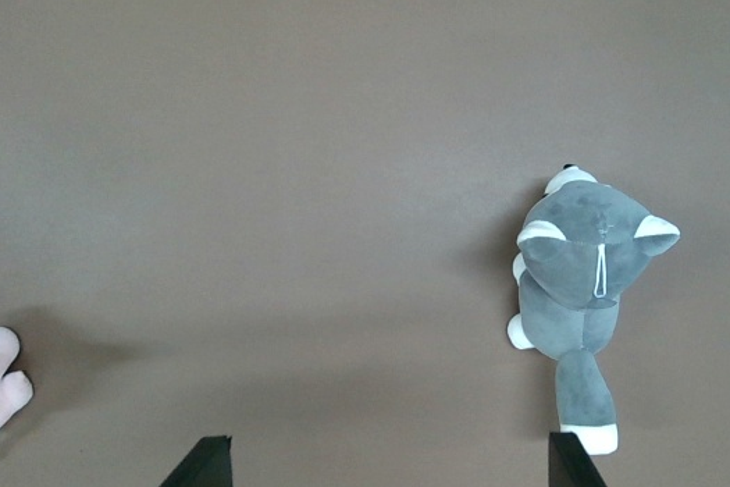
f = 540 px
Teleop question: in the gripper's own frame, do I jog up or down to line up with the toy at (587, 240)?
Up.

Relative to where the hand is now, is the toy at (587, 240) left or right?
Right.

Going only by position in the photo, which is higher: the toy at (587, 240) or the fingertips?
The toy at (587, 240).

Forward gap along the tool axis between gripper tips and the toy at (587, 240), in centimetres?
29.9 cm.

